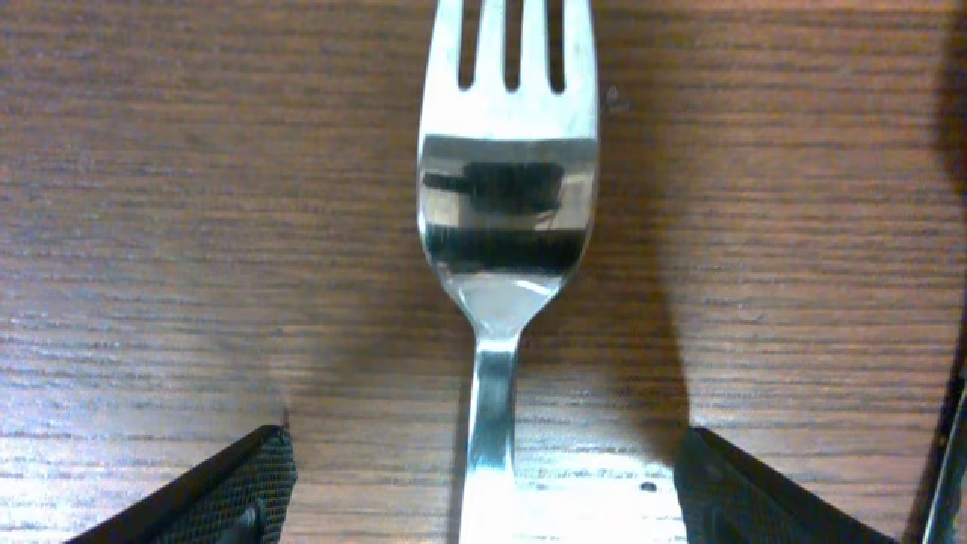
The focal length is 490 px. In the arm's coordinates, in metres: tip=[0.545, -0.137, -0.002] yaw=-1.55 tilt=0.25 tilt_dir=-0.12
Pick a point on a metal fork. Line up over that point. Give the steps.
Metal fork: pixel (508, 141)
Spot straight below the gripper: (478, 450)
Gap right in the image: about 0.004 m
Gap up in the image: about 0.057 m
Image right, in the arm's axes = (cos(yaw), sin(yaw)) = (cos(-1.55), sin(-1.55)) = (0.021, -1.000)
Image up, in the arm's axes = (-sin(yaw), cos(yaw)) = (1.000, 0.021)
Move = gap right * image right + gap up * image up = 0.004 * (0.021, -1.000) + 0.057 * (1.000, 0.021) = (0.057, -0.003) m
Target = tip + move = (0.545, -0.137) + (0.057, -0.003) = (0.602, -0.140) m
Length of the move = sqrt(0.057^2 + (-0.003)^2) = 0.057 m
Already lined up (within 0.02 m)? 0.057 >= 0.02, so no
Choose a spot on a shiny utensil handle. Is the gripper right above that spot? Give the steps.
Shiny utensil handle: pixel (488, 484)
Spot straight below the gripper: (478, 450)
Gap right in the image: about 0.002 m
Gap up in the image: about -0.007 m
Image right, in the arm's axes = (cos(yaw), sin(yaw)) = (cos(-1.55), sin(-1.55)) = (0.021, -1.000)
Image up, in the arm's axes = (-sin(yaw), cos(yaw)) = (1.000, 0.021)
Move = gap right * image right + gap up * image up = 0.002 * (0.021, -1.000) + (-0.007) * (1.000, 0.021) = (-0.007, -0.002) m
Target = tip + move = (0.545, -0.137) + (-0.007, -0.002) = (0.538, -0.139) m
Length of the move = sqrt((-0.007)^2 + (-0.002)^2) = 0.007 m
Lined up (within 0.02 m)? 0.007 < 0.02, so yes
